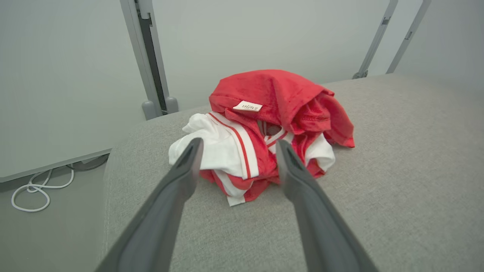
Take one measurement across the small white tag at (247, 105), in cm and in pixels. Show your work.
True size ≈ 2.8 cm
Edges: (237, 104), (260, 107)
Size in the image = √((260 − 237)² + (107 − 104)²) = 23 px
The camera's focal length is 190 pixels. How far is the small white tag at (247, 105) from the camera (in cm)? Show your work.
Depth = focal length × true size / size in the image = 190 × 2.8 / 23 = 23.1 cm
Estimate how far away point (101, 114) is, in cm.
58.5
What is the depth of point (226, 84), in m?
0.255
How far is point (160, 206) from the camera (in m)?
0.066
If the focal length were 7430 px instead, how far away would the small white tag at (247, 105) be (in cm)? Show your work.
Depth = focal length × true size / size in the image = 7430 × 2.8 / 23 = 904.5 cm
